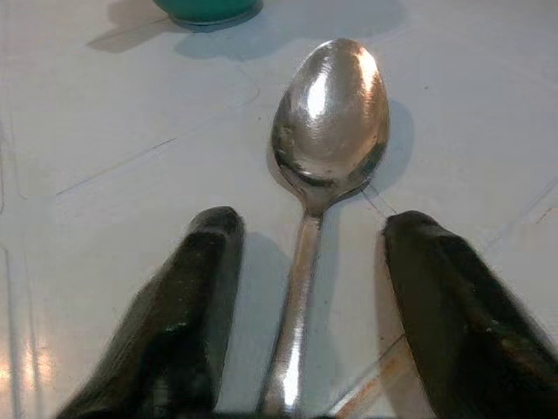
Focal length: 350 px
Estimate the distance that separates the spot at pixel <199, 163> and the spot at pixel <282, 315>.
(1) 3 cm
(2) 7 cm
(2)
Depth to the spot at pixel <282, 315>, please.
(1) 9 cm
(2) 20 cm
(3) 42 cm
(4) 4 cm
(1)
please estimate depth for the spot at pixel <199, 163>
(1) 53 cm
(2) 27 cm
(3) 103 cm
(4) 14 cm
(4)
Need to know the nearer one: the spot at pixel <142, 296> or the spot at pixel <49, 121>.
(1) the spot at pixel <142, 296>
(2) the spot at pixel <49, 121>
(1)
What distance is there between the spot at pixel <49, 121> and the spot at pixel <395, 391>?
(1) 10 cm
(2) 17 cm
(2)
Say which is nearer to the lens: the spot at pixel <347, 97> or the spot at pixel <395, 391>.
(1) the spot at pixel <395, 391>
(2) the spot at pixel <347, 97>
(1)
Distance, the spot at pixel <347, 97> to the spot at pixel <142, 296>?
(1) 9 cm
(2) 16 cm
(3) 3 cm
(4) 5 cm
(1)
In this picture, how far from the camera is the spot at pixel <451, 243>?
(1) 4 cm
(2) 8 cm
(2)
